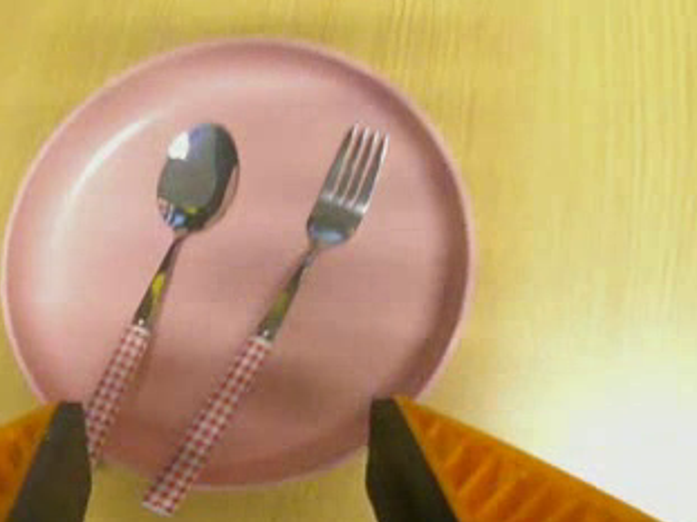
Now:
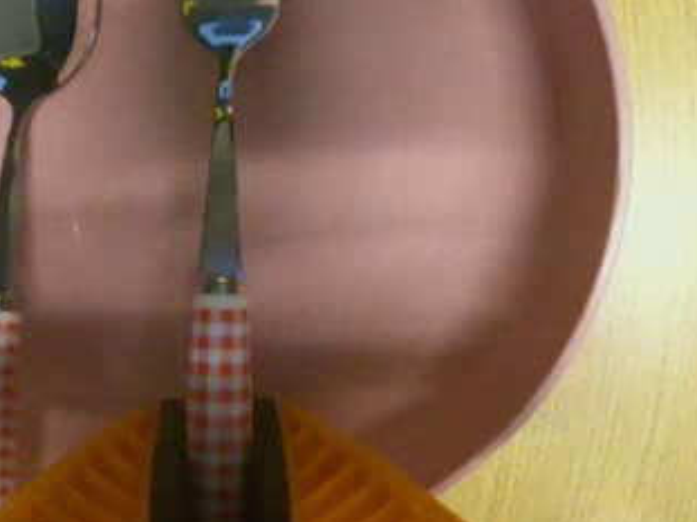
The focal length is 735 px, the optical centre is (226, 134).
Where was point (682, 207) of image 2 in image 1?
[516, 341]
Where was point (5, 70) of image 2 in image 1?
[181, 215]
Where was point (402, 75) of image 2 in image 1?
[377, 251]
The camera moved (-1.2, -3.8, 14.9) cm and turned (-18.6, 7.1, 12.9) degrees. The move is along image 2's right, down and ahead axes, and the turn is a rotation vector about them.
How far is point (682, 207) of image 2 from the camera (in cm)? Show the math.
Match in image 1: (516, 341)
Lens distortion: too large to triangulate
Estimated depth ≈ 13.8 cm
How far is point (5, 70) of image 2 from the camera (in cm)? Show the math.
Match in image 1: (181, 215)
Lens distortion: too large to triangulate
Estimated depth ≈ 16.9 cm
